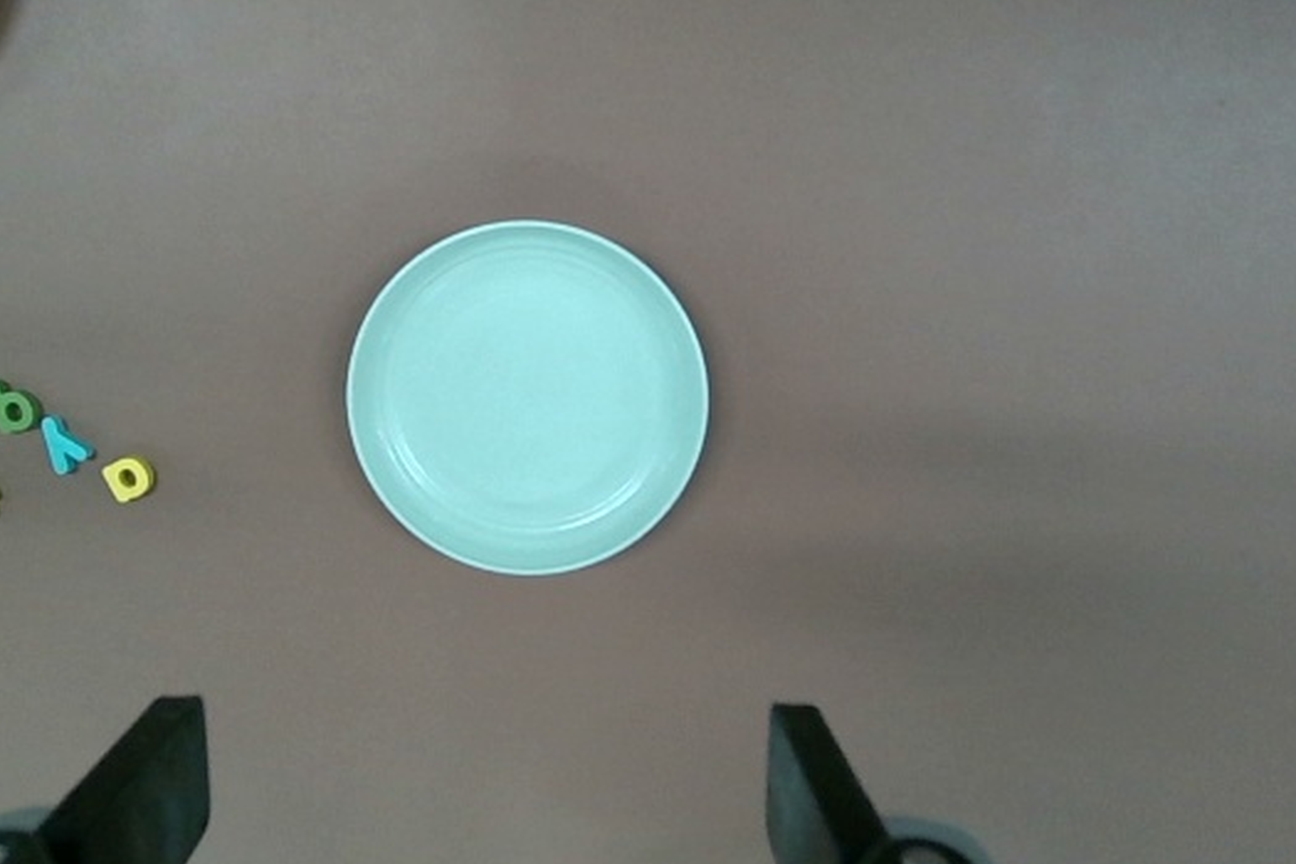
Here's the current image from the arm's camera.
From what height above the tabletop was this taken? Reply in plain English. The lens's height over the tabletop is 53.7cm.
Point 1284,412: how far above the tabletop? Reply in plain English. Point 1284,412 is 0.0cm above the tabletop.
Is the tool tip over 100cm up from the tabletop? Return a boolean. False.
